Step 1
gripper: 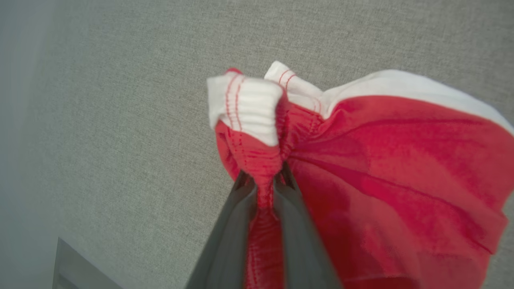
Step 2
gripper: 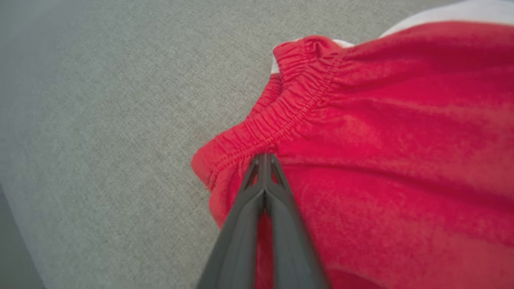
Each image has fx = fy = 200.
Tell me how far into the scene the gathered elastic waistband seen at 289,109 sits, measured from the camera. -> about 0.113 m
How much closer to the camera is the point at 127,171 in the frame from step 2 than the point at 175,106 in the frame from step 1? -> 0.059 m
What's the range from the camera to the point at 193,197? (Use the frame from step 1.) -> about 0.181 m
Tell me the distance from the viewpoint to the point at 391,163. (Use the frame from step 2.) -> about 0.097 m
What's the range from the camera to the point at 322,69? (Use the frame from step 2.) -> about 0.111 m
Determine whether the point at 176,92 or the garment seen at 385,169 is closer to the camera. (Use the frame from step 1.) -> the garment seen at 385,169
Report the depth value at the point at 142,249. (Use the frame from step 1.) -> about 0.204 m
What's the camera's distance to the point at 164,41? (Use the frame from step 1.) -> about 0.200 m
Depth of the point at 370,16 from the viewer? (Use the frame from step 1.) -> about 0.148 m
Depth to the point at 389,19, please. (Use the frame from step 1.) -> about 0.144 m
